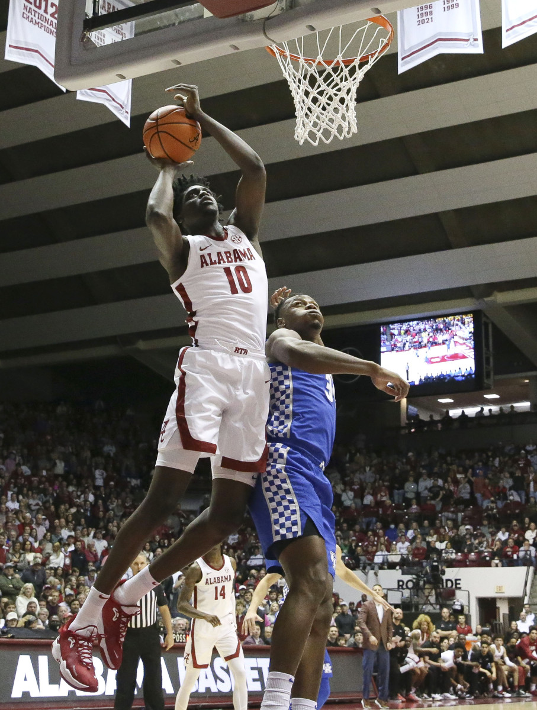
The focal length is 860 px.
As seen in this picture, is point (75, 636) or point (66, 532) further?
point (66, 532)

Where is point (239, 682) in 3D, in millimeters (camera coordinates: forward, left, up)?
(8211, 277, -3128)

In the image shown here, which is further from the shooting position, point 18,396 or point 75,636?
point 18,396

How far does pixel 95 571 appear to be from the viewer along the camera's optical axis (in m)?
16.4

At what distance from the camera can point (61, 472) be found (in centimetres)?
2445

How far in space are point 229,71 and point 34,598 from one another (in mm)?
12468

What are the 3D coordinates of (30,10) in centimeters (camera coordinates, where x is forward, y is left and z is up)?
(1189, 329, 476)

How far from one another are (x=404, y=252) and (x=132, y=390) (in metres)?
13.9

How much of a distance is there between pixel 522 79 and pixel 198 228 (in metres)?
16.2

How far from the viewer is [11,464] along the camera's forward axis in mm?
22594

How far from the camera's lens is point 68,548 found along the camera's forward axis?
17047mm

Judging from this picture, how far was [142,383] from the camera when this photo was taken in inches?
1318

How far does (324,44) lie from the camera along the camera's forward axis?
10883mm

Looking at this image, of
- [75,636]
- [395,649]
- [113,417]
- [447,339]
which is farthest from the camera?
[113,417]

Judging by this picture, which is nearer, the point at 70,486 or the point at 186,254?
the point at 186,254

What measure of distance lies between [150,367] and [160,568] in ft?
86.4

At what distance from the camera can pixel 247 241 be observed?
4.48m

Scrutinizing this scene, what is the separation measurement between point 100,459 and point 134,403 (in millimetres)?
6737

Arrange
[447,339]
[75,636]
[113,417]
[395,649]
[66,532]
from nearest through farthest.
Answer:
[75,636], [395,649], [66,532], [447,339], [113,417]

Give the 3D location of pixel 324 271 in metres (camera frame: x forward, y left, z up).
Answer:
(24.41, -1.60, 2.38)

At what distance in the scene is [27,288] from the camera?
2753cm

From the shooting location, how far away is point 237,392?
3988 millimetres

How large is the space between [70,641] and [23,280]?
79.0 ft
